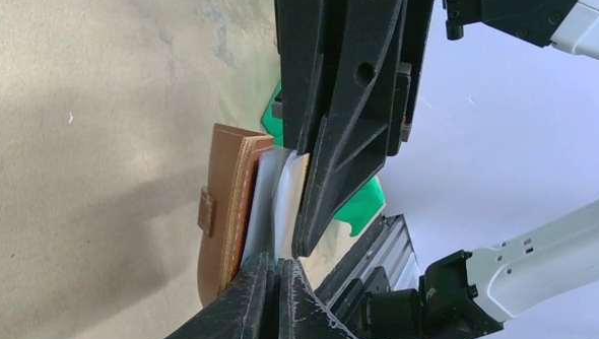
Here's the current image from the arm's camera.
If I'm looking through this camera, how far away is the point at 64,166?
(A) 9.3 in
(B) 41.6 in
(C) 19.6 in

(A) 9.3 in

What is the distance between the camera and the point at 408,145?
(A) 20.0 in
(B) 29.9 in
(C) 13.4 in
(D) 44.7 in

(B) 29.9 in

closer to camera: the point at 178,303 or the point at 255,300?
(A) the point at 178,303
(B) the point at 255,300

(B) the point at 255,300

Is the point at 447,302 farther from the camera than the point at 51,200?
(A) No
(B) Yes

(B) Yes

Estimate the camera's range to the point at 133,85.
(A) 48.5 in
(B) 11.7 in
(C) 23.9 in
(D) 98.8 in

(B) 11.7 in

